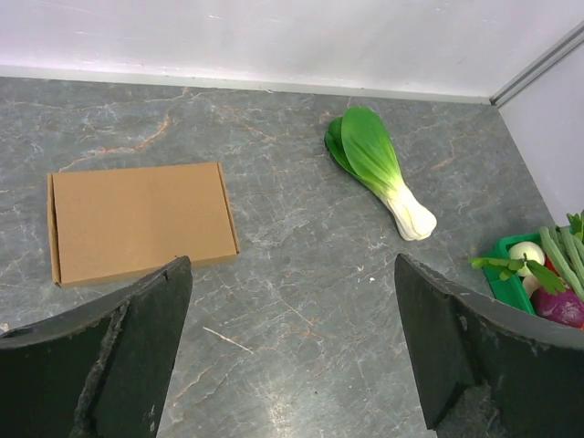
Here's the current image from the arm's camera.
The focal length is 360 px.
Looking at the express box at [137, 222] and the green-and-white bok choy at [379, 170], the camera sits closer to the express box.
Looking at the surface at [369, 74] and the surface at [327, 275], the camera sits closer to the surface at [327, 275].
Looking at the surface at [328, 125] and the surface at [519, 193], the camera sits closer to the surface at [328, 125].
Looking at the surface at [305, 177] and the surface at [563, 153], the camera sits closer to the surface at [305, 177].
